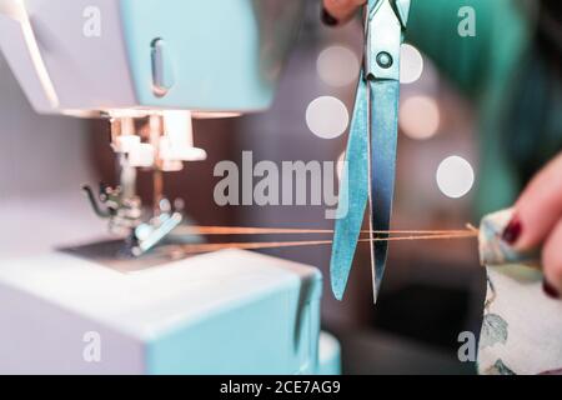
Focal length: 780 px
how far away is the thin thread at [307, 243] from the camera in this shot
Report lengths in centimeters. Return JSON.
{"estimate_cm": 40.0}
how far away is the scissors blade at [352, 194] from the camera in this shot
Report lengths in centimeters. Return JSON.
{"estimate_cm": 34.1}
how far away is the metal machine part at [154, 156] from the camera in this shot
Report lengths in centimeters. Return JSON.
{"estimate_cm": 37.2}
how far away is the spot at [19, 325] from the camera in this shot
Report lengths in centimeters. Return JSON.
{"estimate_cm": 36.3}
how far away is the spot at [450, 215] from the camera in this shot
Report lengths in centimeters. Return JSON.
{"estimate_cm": 40.3}
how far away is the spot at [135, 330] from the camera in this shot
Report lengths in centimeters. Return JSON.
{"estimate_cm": 31.2}
